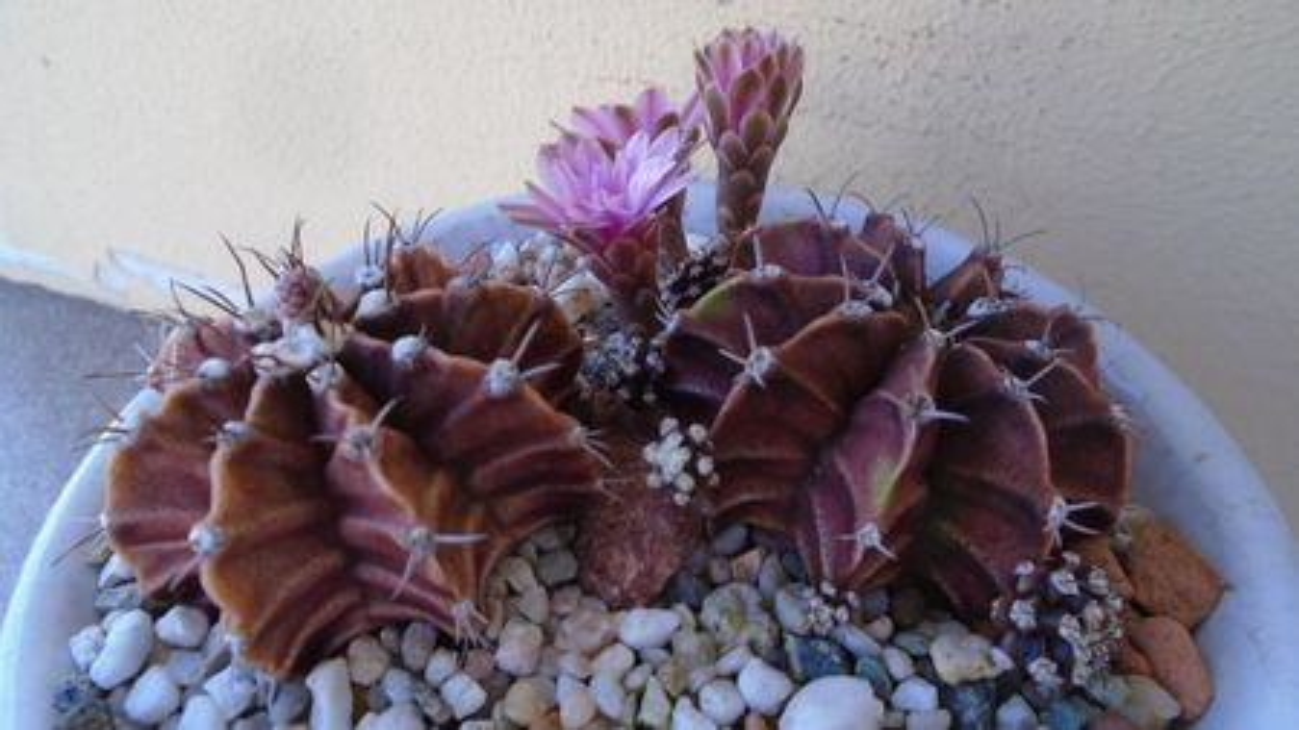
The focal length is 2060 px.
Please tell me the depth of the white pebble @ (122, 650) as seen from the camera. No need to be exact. About 0.32 m.
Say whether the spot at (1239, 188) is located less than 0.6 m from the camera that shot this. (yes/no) Yes.
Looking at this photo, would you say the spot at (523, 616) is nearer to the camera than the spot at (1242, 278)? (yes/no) Yes.
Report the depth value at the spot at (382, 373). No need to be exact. About 0.30 m.
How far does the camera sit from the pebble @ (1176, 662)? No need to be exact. About 0.32 m.
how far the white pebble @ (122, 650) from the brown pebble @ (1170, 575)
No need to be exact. About 0.17 m.
